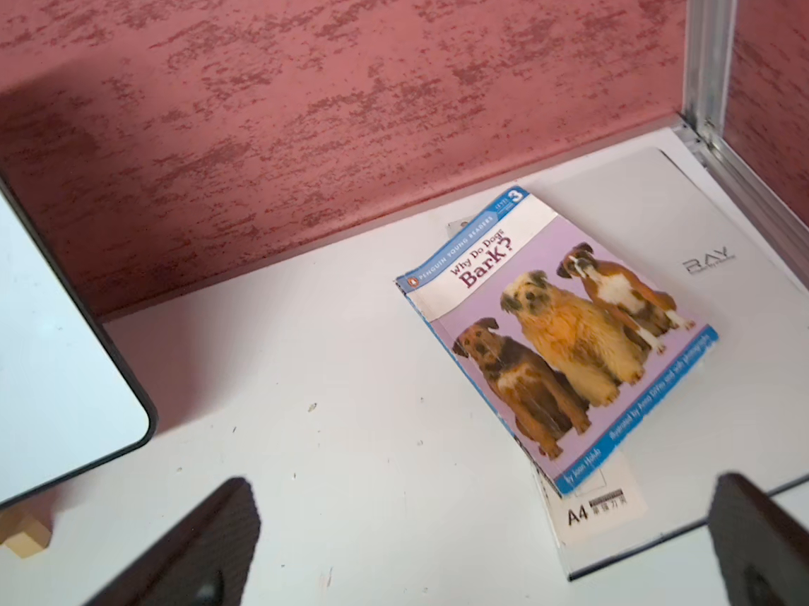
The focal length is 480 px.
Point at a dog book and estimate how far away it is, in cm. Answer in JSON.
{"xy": [556, 333], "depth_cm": 36.7}
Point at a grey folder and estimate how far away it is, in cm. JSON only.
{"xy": [782, 347], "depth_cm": 33.2}
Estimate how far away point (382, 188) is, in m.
0.559
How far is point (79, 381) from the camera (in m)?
0.351
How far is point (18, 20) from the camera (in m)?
0.388
